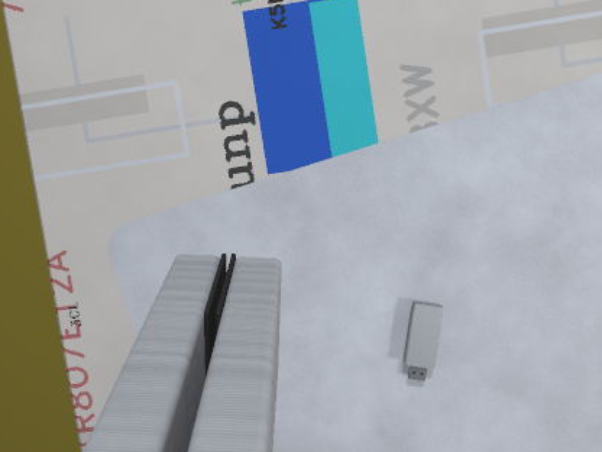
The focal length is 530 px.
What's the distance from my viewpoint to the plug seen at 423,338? The camera is 25.2 cm from the plug seen at 423,338.
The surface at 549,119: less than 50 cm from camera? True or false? True.
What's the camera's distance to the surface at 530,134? About 24.4 cm.
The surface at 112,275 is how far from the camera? Somewhere near 25.8 cm.
